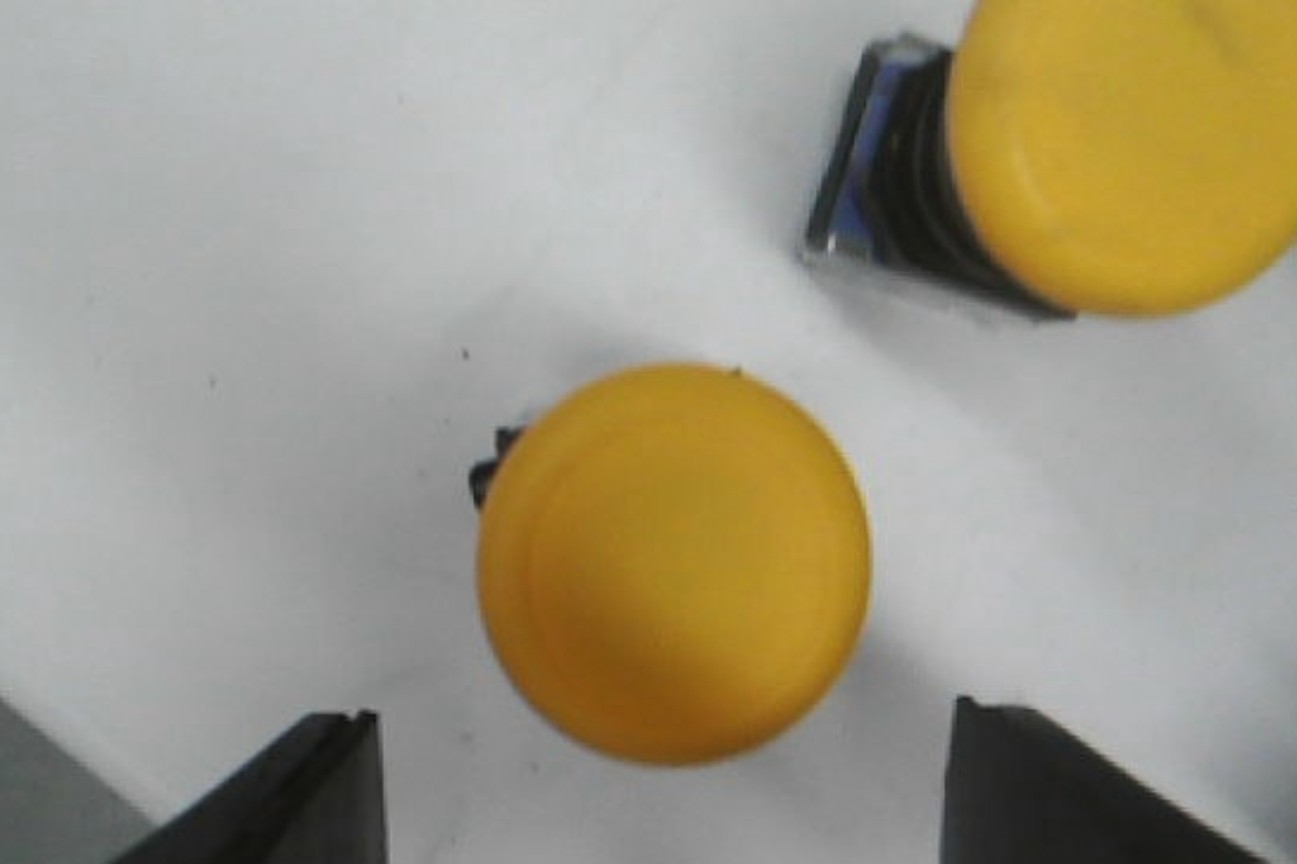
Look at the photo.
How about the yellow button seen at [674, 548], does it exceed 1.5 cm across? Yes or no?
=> yes
